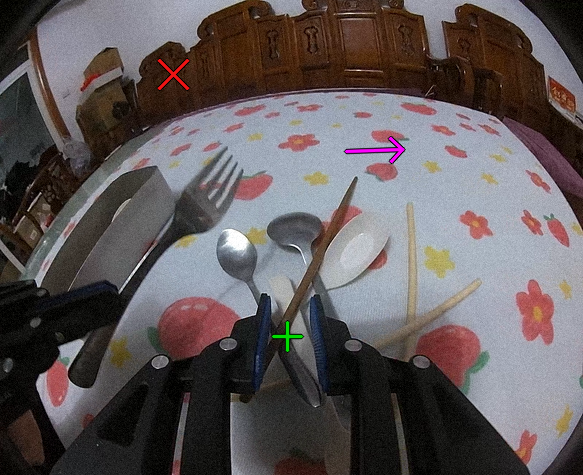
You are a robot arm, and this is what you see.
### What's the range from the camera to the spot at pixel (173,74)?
43.1 inches.

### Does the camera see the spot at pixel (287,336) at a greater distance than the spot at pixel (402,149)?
No.

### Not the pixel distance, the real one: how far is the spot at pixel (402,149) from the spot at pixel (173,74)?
67.8 inches.

